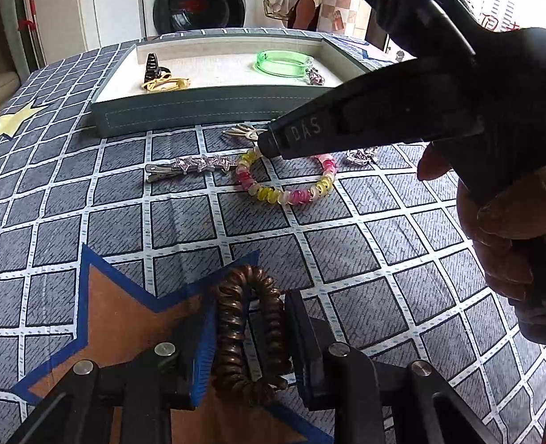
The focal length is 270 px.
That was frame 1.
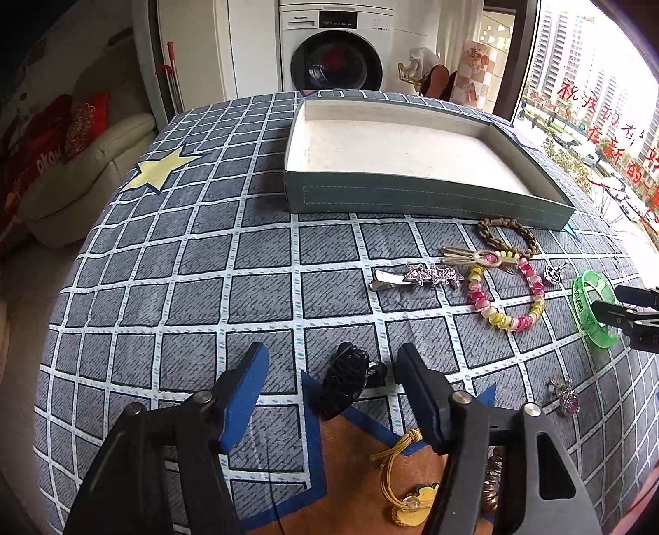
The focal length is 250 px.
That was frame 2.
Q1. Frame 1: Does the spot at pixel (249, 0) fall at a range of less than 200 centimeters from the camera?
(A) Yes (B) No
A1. (A) Yes

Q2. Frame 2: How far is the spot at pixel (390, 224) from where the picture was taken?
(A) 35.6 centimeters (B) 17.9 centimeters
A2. (B) 17.9 centimeters

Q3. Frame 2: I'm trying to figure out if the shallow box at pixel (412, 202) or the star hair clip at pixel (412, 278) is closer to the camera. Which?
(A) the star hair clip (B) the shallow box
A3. (A) the star hair clip

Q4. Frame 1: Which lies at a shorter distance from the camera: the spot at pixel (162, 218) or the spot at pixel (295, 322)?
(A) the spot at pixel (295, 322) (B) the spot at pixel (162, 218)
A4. (A) the spot at pixel (295, 322)

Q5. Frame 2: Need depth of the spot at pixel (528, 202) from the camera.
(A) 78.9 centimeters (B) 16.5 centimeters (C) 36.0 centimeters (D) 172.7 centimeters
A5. (B) 16.5 centimeters

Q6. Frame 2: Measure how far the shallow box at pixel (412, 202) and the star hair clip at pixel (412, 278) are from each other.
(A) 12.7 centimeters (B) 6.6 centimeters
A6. (B) 6.6 centimeters

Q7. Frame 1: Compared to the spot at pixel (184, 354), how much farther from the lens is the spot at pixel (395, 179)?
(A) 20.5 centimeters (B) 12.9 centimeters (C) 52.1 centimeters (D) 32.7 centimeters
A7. (B) 12.9 centimeters

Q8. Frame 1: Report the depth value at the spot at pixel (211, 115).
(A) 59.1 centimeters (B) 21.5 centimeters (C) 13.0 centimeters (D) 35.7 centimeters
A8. (B) 21.5 centimeters

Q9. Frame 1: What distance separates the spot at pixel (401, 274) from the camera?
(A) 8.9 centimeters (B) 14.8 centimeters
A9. (B) 14.8 centimeters

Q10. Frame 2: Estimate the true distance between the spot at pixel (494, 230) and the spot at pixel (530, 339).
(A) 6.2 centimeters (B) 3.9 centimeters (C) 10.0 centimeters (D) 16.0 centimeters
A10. (C) 10.0 centimeters

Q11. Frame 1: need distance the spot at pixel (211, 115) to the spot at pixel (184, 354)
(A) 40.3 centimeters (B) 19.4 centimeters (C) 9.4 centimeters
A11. (B) 19.4 centimeters

